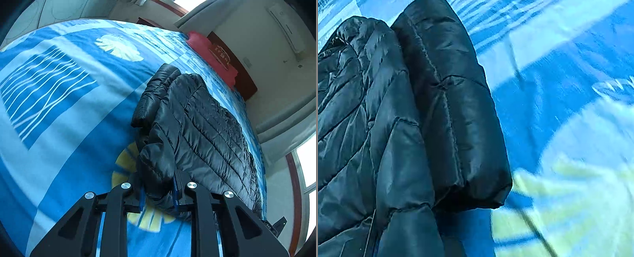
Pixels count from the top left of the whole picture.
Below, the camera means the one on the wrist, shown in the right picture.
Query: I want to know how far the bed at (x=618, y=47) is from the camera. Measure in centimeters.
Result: 15.3 centimeters
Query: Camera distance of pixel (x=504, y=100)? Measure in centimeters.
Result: 17.2 centimeters
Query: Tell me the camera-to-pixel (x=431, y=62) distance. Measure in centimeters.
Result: 13.8 centimeters
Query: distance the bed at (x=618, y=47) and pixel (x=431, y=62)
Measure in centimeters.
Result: 12.3 centimeters
